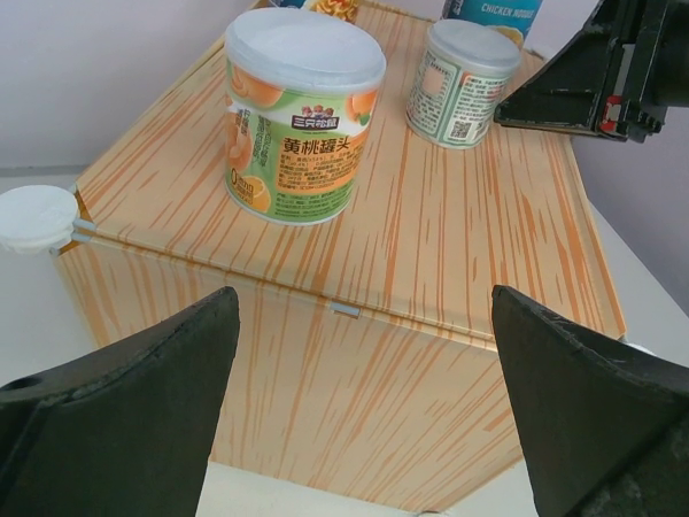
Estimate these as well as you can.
- Which way would a fan aimed from the small pale-lidded can near [467, 66] at the orange-green can near [304, 69] push the air, right or left as seen by the camera?
- Left.
- A box must be placed so both the small pale-lidded can near [467, 66] and the orange-green can near [304, 69] are to its right in the image. Which one should it sit just beside, the orange-green can near [304, 69] or the small pale-lidded can near [467, 66]?
- The orange-green can.
- Would the small pale-lidded can near [467, 66] need a longer hook than the orange-green can near [304, 69] to pull it in to the camera?
- Yes.
